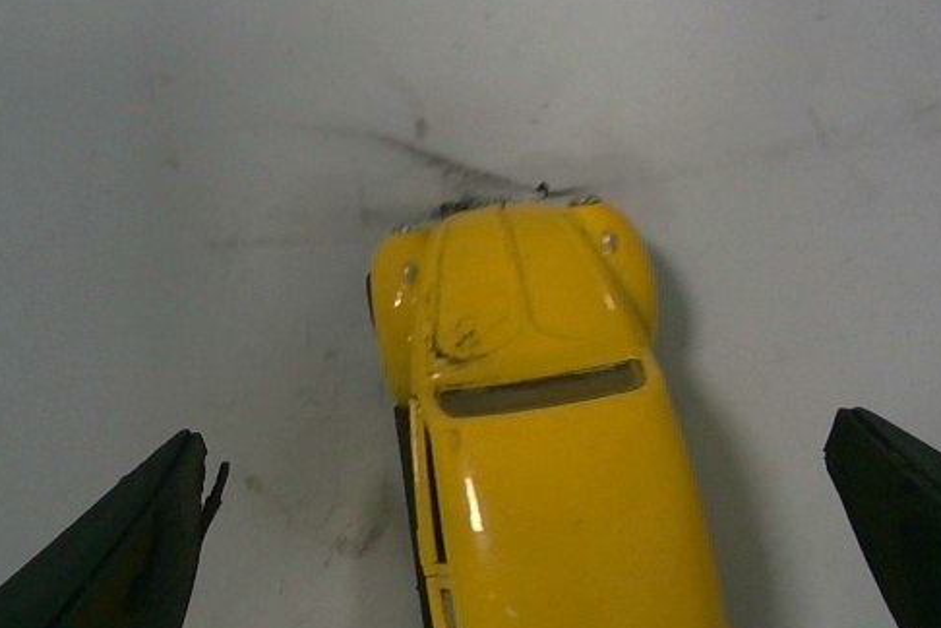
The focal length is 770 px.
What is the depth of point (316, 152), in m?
0.156
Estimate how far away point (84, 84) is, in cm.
16.3
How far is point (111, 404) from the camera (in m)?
0.139
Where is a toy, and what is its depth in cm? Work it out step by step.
Pixel: (560, 533)
Endpoints: (408, 490), (683, 447)
Size in the image = sqrt((683 - 408)^2 + (490 - 447)^2) = 278 px
Actual size: about 3.8 cm
Distance from the camera = focal length * actual size / size in the image = 770 * 3.8 / 278 = 10.5 cm
